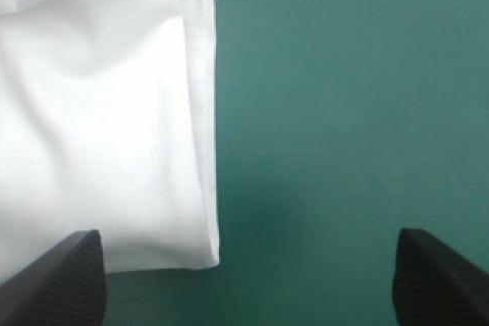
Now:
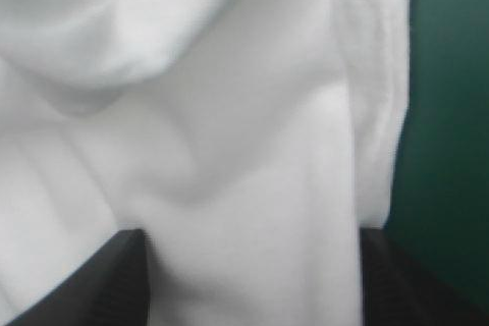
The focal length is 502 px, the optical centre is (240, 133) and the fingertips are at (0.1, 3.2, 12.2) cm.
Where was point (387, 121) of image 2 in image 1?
[205, 49]
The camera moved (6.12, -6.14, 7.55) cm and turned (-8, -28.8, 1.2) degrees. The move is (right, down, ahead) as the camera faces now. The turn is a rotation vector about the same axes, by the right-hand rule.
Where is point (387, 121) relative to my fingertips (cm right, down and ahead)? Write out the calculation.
Match in image 1: (205, 49)
Lens distortion: small
Corrected for the turn = (205, 49) rotated by (8, 28.8, -1.2) degrees = (473, -41)
Disparity in y = -41 − 121 = -162 px
Pixels from centre = -41 − 133 = -174 px
Depth = (focal length × move down − pixels from centre × move ahead) ÷ disparity = (502 × (-6.14) − (-174) × 7.55) ÷ (-162) = (-3082.28 − (-1313.7)) ÷ (-162) = -1768.58 ÷ (-162) = 10.9 cm
Right of the camera = (x − centre x) × depth ÷ focal length = (387 − 240) × 10.9 ÷ 502 = 3.2 cm
Down from the camera = (y − centre y) × depth ÷ focal length = (121 − 133) × 10.9 ÷ 502 = -0.3 cm
From the fingertips = (right, down, depth) − fingertips = (3.2, -0.3, 10.9) − (0.1, 3.2, 12.2) = (3.1, -3.5, -1.3) cm
Between the fingers? no
